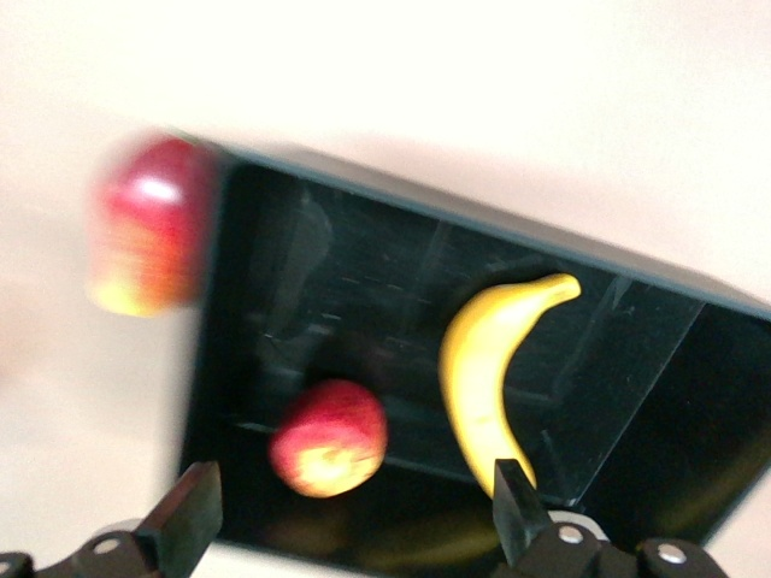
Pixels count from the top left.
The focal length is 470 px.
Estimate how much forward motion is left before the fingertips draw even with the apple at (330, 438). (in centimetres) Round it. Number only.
13

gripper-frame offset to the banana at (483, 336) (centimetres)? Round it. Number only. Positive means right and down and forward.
(7, -2, 14)

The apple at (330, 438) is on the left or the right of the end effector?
left

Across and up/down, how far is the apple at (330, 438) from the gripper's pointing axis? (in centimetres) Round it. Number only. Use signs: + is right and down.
(-3, 4)

